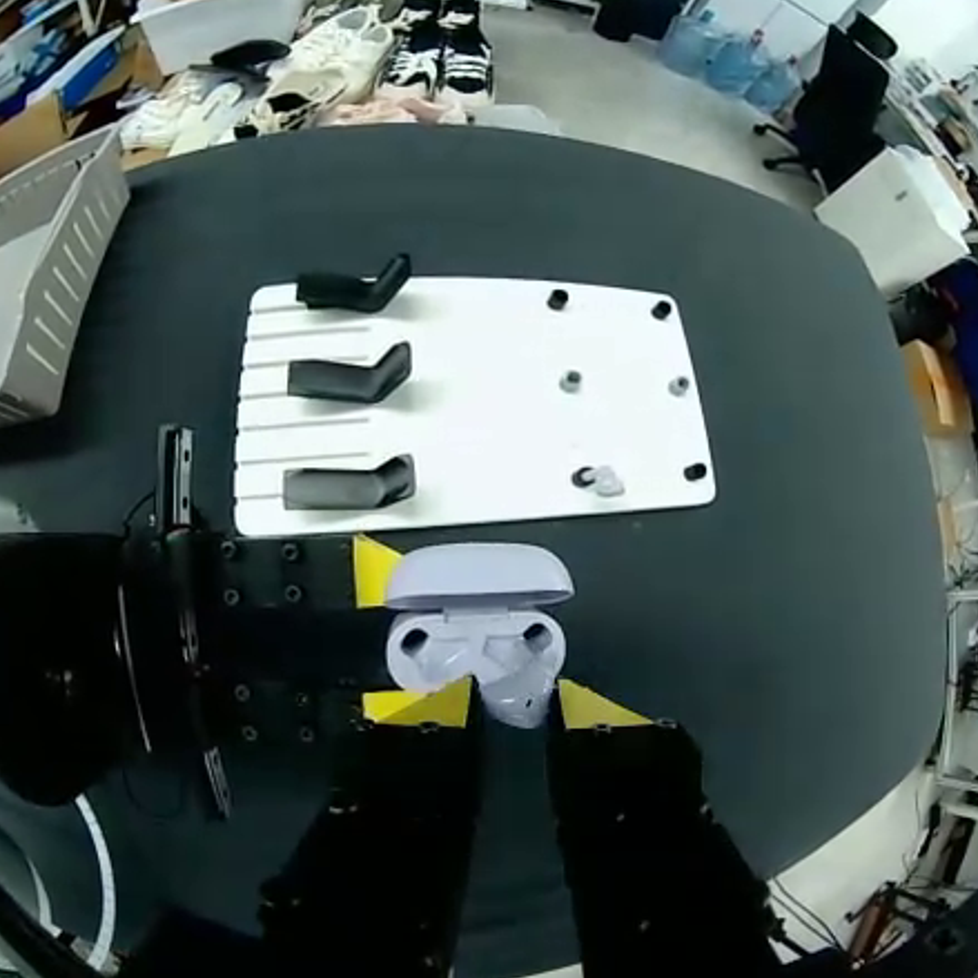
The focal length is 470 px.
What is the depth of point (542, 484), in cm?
27.2
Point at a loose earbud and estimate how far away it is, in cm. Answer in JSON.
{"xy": [602, 482], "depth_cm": 24.5}
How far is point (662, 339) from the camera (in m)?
0.309
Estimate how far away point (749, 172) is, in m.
1.603
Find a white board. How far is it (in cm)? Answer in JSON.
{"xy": [486, 404], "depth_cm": 27.1}
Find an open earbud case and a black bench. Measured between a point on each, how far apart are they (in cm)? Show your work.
Open earbud case: pixel (473, 653), depth ≈ 11.2 cm
Black bench: pixel (776, 344), depth ≈ 35.3 cm
Offset in the image plane ≈ 29.8 cm
Depth offset = 35.3 − 11.2 = 24.1 cm
Distance = √(offset in the image plane² + depth offset²) = √(29.8² + 24.1²) = 38.3 cm
